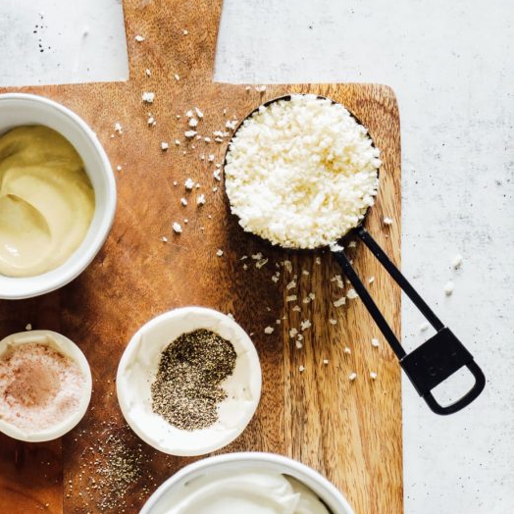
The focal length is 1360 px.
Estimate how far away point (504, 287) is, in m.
0.679
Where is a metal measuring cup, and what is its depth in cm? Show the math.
Location: (429, 350)
Edge pixels: (263, 103), (465, 405)
Size in the image = √((465 − 263)² + (405 − 103)²) = 363 px
Real size ≈ 16.4 cm
Depth = focal length × real size / size in the image = 1360 × 16.4 / 363 = 61.4 cm
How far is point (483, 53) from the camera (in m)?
0.680
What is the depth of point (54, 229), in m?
0.627
